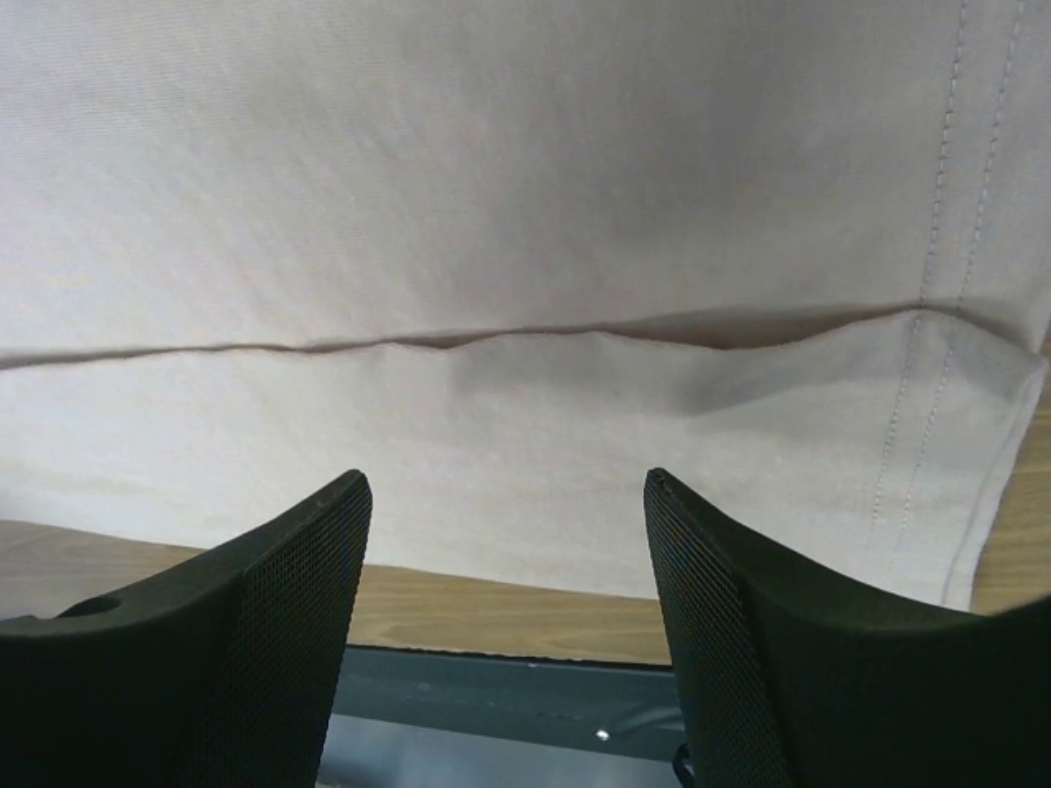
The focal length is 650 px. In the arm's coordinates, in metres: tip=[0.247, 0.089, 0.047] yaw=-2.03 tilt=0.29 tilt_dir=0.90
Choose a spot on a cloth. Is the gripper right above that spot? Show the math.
Cloth: pixel (265, 184)
Going straight down, the gripper lands at: (542, 382)
Offset right in the image ≈ -0.066 m
Offset up in the image ≈ 0.050 m
Image right, in the arm's axes = (cos(yaw), sin(yaw)) = (cos(-2.03), sin(-2.03)) = (-0.443, -0.896)
Image up, in the arm's axes = (-sin(yaw), cos(yaw)) = (0.896, -0.443)
Move = offset right × image right + offset up × image up = -0.066 × (-0.443, -0.896) + 0.050 × (0.896, -0.443) = (0.074, 0.037) m
Goal = tip + move = (0.247, 0.089) + (0.074, 0.037) = (0.321, 0.126) m
Distance to move = √(0.074² + 0.037²) = 0.083 m
Lined up (within 0.02 m)? 0.083 ≥ 0.02, so no
